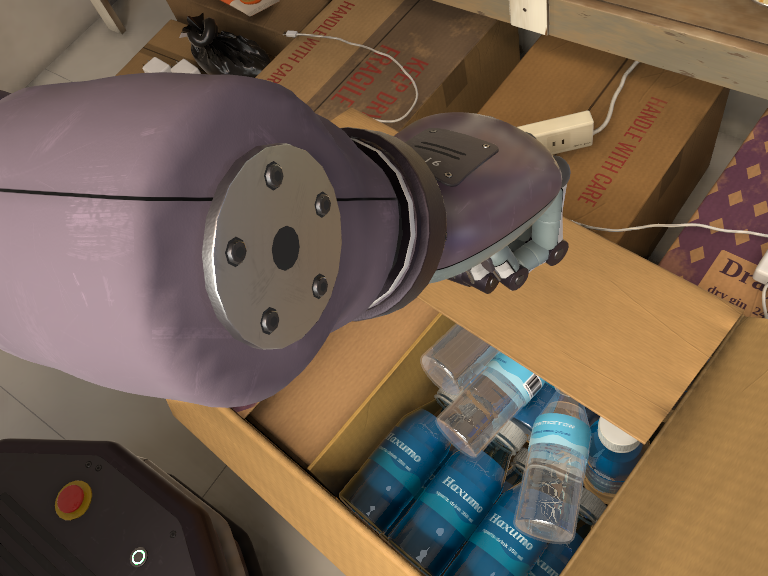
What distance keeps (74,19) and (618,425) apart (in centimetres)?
166.5

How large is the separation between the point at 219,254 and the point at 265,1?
1.34m

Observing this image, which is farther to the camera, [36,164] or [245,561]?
[245,561]

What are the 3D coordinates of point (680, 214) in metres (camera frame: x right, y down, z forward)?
(0.487, -0.121, 1.209)

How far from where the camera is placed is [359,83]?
1199 mm

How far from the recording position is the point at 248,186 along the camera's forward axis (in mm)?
151

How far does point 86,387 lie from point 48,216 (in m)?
1.23

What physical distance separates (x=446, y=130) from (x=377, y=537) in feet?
1.46

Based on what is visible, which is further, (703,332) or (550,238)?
(703,332)

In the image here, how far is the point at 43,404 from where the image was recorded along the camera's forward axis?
1.28 meters

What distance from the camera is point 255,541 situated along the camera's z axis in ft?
3.55

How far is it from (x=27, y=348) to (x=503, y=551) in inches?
23.89

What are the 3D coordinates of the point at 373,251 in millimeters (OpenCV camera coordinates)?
(-3, -10, 201)

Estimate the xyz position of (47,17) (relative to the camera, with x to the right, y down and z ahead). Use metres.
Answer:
(-0.779, -0.626, 1.703)

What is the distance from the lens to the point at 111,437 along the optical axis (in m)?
1.22

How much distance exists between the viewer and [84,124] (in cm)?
14.9

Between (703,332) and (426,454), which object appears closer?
(703,332)

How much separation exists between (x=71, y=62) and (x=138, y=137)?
1816 millimetres

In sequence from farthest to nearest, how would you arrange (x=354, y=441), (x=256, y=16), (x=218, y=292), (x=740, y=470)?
(x=256, y=16), (x=354, y=441), (x=740, y=470), (x=218, y=292)

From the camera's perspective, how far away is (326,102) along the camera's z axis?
1.19 metres

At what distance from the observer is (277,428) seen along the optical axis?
29.35 inches

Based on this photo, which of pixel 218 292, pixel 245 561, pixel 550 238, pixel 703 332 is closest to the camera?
pixel 218 292

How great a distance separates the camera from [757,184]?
3.030 ft
